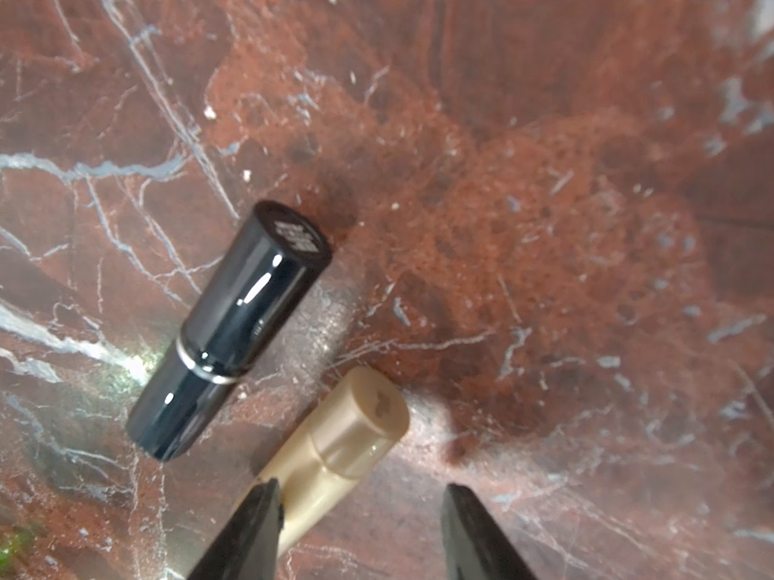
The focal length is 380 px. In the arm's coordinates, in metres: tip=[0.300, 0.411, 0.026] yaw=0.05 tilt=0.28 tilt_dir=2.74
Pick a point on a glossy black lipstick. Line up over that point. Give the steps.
Glossy black lipstick: pixel (230, 332)
Where the gripper would land: (364, 489)
Error right in the picture ≈ -0.029 m
Error up in the picture ≈ 0.042 m
Picture right, in the arm's axes = (cos(yaw), sin(yaw)) = (cos(0.05), sin(0.05)) = (0.999, 0.050)
Picture up, in the arm's axes = (-sin(yaw), cos(yaw)) = (-0.050, 0.999)
Move = error right × picture right + error up × picture up = -0.029 × (0.999, 0.050) + 0.042 × (-0.050, 0.999) = (-0.031, 0.041) m
Goal = tip + move = (0.300, 0.411) + (-0.031, 0.041) = (0.269, 0.452) m
Distance to move = √((-0.031)² + 0.041²) = 0.051 m
Lined up before the move (within 0.02 m)? 0.051 ≥ 0.02, so no
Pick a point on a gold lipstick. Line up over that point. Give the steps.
Gold lipstick: pixel (345, 441)
Where the gripper would land: (364, 489)
Error right in the picture ≈ -0.004 m
Error up in the picture ≈ 0.014 m
Picture right, in the arm's axes = (cos(yaw), sin(yaw)) = (cos(0.05), sin(0.05)) = (0.999, 0.050)
Picture up, in the arm's axes = (-sin(yaw), cos(yaw)) = (-0.050, 0.999)
Move = error right × picture right + error up × picture up = -0.004 × (0.999, 0.050) + 0.014 × (-0.050, 0.999) = (-0.005, 0.014) m
Goal = tip + move = (0.300, 0.411) + (-0.005, 0.014) = (0.295, 0.425) m
Distance to move = √((-0.005)² + 0.014²) = 0.015 m
Lined up before the move (within 0.02 m)? 0.015 < 0.02, so yes
